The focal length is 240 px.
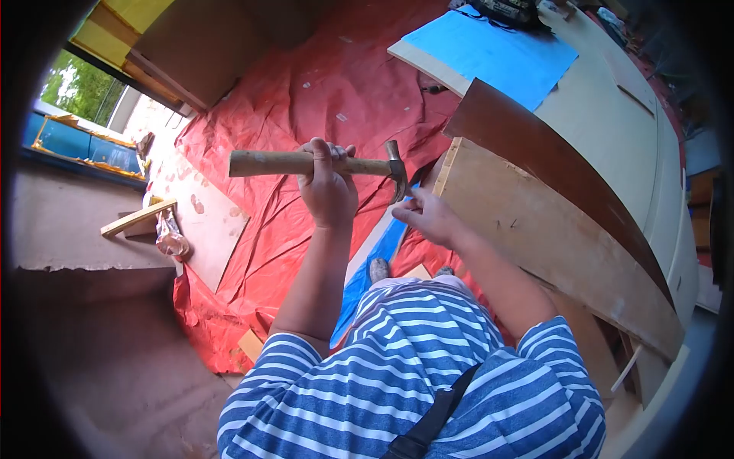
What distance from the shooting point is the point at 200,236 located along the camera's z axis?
1.56m

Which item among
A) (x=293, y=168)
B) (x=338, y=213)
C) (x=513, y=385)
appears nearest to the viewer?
(x=513, y=385)

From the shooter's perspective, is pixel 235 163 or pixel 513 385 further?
pixel 235 163

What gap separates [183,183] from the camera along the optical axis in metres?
1.61

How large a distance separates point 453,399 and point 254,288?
160.8cm

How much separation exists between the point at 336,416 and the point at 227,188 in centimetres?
184.8

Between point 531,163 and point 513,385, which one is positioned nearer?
point 513,385

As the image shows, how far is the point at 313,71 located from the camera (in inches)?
60.57

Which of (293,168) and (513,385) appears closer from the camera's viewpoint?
(513,385)

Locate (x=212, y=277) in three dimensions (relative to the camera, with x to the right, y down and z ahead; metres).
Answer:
(-1.280, 0.364, 1.539)

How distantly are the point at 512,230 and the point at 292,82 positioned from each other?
6.104 ft

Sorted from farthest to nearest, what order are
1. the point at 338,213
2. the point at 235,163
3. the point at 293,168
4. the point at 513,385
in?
1. the point at 338,213
2. the point at 293,168
3. the point at 235,163
4. the point at 513,385

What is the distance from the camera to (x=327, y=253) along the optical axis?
0.34 meters

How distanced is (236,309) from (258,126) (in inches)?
54.48

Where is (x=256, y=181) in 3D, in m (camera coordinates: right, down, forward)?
(-0.823, -0.356, 1.507)

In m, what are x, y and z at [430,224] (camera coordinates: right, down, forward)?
(0.092, -0.011, 0.363)

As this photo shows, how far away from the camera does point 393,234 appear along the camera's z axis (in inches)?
53.97

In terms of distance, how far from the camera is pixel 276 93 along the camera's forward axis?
5.117 ft

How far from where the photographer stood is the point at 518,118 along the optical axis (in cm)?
52.4

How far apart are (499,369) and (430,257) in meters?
1.20

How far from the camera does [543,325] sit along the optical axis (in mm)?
269

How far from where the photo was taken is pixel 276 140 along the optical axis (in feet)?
4.88

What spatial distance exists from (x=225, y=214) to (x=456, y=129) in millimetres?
1683
